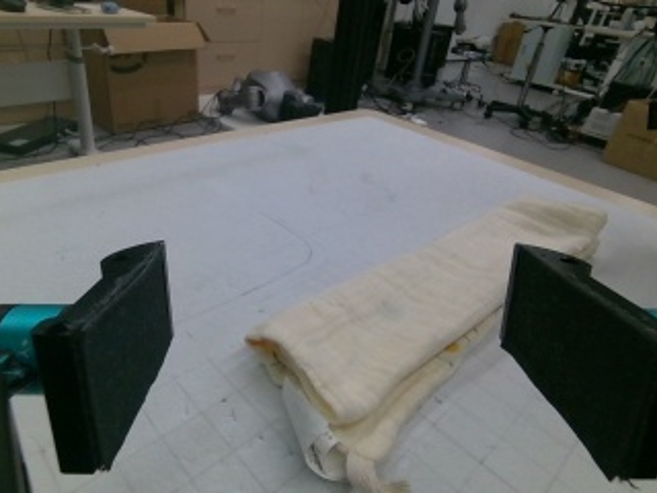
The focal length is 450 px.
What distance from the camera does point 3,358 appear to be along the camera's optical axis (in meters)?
0.067

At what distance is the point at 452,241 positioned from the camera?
0.324 m

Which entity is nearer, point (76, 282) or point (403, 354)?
point (403, 354)

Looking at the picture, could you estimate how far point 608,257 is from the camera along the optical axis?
38.1 centimetres

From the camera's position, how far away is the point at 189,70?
7.985 ft

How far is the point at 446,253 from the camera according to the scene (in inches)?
12.13

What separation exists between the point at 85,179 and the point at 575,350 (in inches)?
15.51

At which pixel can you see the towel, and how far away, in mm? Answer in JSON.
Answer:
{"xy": [413, 317], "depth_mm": 247}

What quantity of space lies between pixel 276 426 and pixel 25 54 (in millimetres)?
2497

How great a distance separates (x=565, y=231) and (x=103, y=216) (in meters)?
0.356

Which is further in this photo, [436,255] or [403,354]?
[436,255]

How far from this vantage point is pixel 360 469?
174mm

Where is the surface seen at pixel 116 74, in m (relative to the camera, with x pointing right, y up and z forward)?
(-1.052, 0.849, 2.120)

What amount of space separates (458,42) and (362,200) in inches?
162.81

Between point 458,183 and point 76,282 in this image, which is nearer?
point 76,282

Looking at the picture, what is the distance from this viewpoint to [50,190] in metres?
0.348

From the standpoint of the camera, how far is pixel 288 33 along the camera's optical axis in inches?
123.90

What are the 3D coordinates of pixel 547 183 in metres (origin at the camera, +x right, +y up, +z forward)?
(0.239, 0.069, 0.509)
